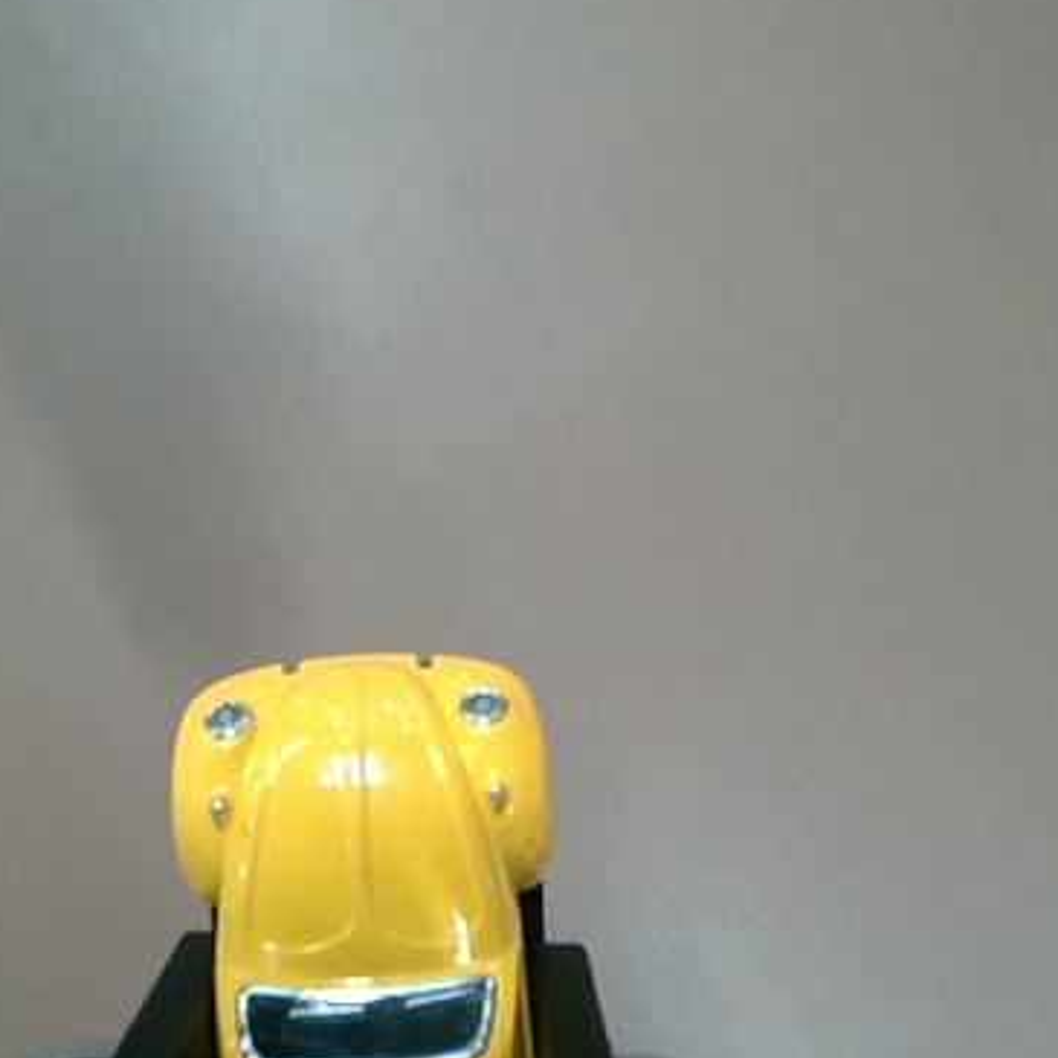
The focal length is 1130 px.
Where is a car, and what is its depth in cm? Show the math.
Position in the image: (363, 795)
Edge pixels: (215, 978), (523, 978)
Size in the image = 523 - 215 = 308 px
Physical size: about 3.7 cm
Depth = focal length * physical size / size in the image = 1130 * 3.7 / 308 = 13.6 cm
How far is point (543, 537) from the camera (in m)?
0.335
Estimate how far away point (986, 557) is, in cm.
34.1
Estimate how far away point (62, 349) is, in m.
0.325
